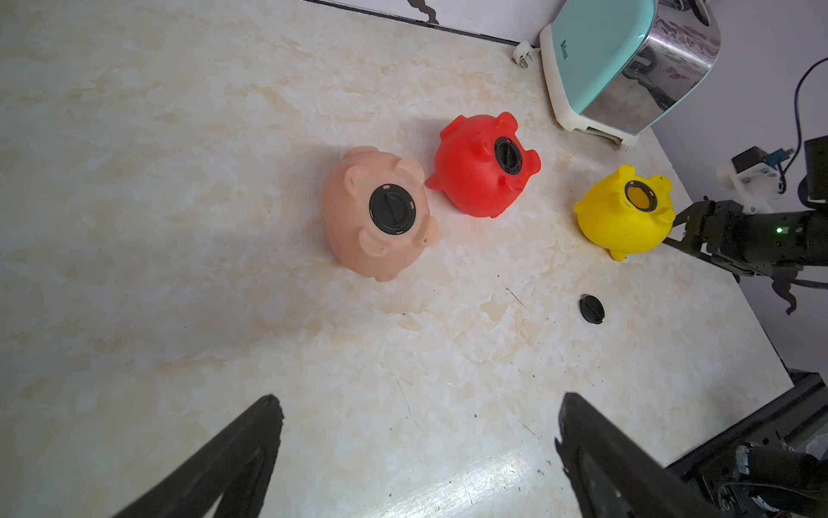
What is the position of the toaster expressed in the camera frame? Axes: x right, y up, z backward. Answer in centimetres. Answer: (31.2, 26.9, -42.9)
